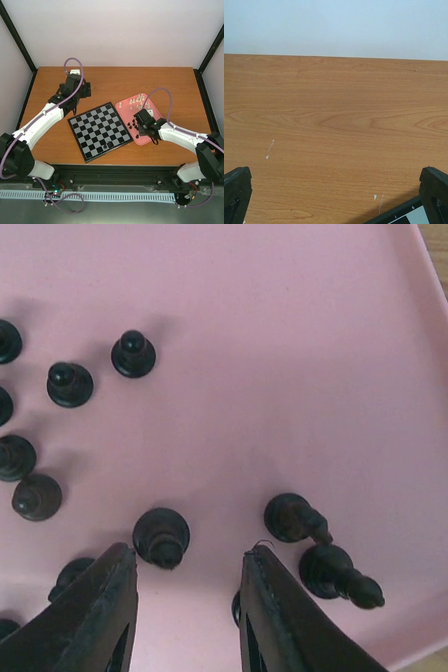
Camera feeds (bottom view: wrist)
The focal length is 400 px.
1. Tell me how far into the scene the pink tray near <291, 305> sits, measured from the camera. Measure in m. Answer in JSON.
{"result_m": 0.157}
2. I need to line up with the pink tray near <291, 305>. How far sideways (m)? Answer in JSON. Positive means right.
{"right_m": 0.037}
3. My hand camera: how far up or down to the pink tray near <291, 305> from my aim (m)? Answer in JSON. Use signs: + is up.
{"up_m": 0.047}
